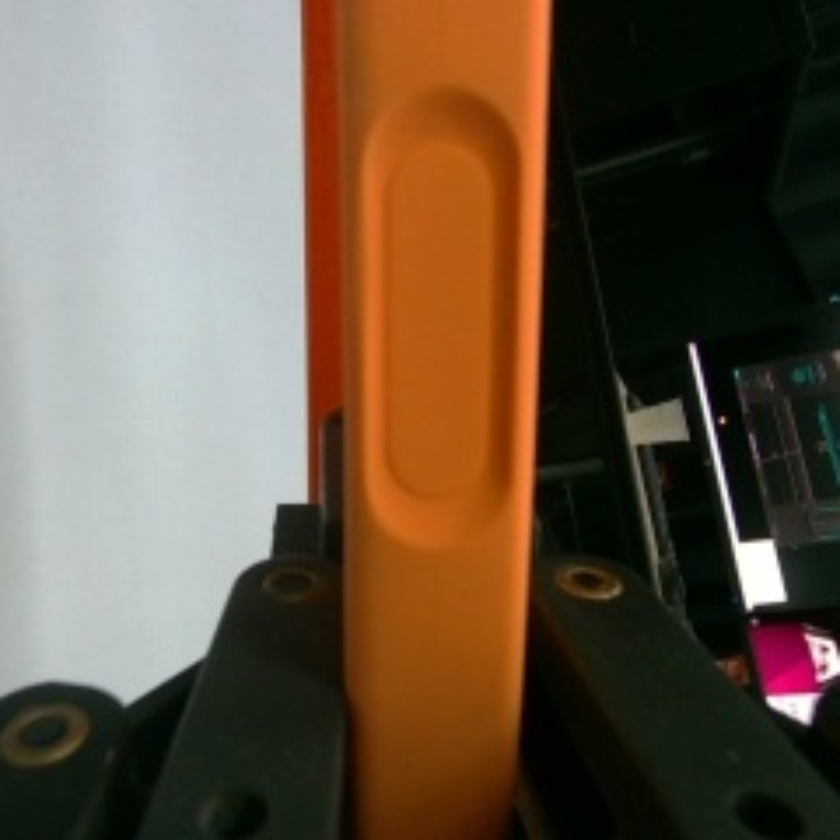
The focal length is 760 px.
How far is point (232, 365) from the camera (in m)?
0.33
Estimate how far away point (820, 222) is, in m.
1.86
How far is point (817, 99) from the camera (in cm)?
188.8
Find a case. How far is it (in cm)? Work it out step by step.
Location: (435, 351)
Edges: (348, 420), (537, 420)
Size in the image = 537 - 348 = 189 px
Actual size ≈ 1.3 cm
Depth = focal length × actual size / size in the image = 760 × 1.3 / 189 = 5.2 cm
